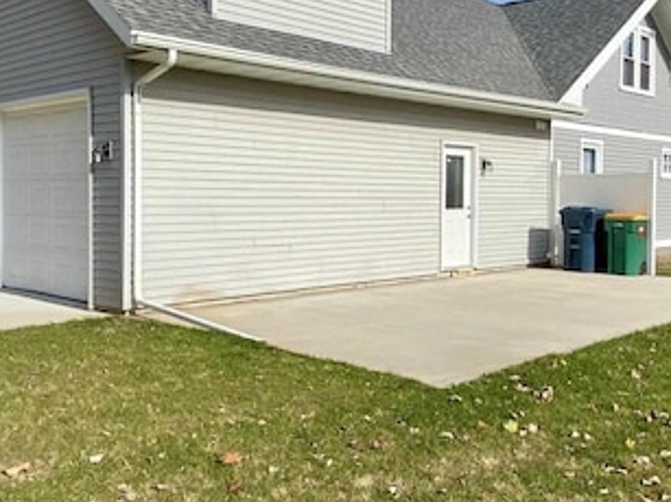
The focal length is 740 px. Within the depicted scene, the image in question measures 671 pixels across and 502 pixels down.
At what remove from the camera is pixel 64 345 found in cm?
724

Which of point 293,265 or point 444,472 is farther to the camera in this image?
point 293,265

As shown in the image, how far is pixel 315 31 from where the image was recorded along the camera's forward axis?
36.5 ft

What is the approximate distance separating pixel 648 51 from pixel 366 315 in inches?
527

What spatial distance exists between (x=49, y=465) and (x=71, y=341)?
11.1 feet

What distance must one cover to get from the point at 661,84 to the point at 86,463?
18.7m

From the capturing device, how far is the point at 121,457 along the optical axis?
436 centimetres

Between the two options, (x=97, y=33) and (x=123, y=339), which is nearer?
(x=123, y=339)

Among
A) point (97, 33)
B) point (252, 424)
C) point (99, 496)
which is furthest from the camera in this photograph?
point (97, 33)

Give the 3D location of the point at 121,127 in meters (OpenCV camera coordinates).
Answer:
(-2.52, -1.46, 8.66)

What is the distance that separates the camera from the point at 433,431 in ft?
15.6

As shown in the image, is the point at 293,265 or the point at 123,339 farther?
the point at 293,265

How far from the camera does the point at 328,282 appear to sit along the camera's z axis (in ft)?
36.8

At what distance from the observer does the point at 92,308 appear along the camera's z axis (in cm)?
929

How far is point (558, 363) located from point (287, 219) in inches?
197

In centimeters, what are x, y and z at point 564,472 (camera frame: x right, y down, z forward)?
(127, 123, 415)

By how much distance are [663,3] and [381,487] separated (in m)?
17.6

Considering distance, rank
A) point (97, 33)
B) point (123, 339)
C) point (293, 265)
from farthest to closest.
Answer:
1. point (293, 265)
2. point (97, 33)
3. point (123, 339)

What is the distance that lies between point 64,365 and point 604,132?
46.7 feet

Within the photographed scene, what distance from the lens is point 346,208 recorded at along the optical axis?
11324 mm

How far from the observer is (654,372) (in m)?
6.22

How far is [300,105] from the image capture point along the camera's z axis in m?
10.5

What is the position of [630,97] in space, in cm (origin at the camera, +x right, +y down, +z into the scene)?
(725, -380, 1792)
